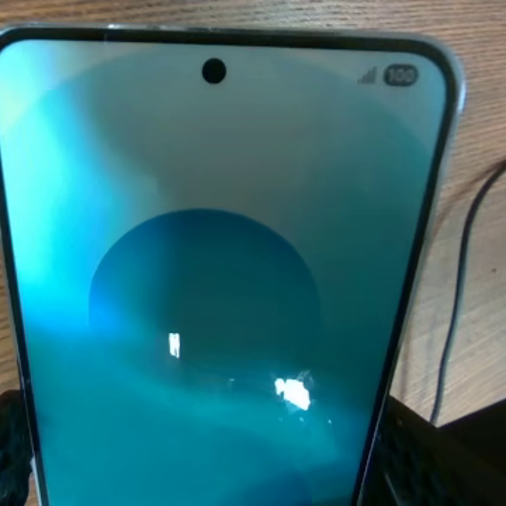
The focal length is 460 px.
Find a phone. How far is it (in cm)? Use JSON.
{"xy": [217, 156], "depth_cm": 7.0}
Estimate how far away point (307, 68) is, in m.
0.07
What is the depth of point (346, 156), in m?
0.07
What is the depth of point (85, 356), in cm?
8.5
